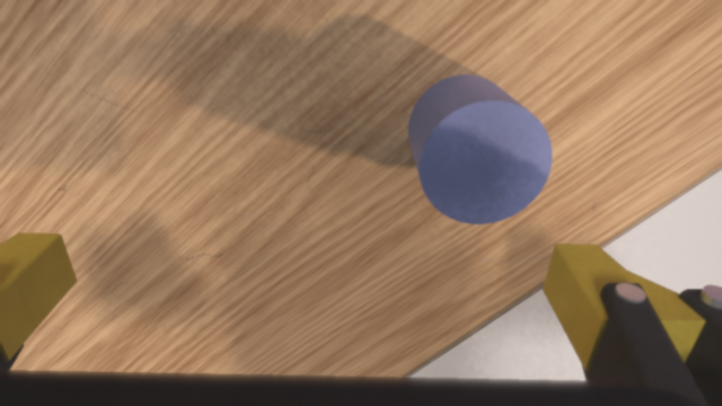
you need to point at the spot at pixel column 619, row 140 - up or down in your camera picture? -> up
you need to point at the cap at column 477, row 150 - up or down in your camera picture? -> up
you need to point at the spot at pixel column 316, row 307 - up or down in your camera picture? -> down
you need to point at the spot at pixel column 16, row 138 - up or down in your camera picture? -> up
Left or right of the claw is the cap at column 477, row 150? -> right
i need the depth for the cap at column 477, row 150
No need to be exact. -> 97 millimeters
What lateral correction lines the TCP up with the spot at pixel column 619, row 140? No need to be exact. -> right 80 millimeters
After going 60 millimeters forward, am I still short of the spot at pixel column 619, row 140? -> no
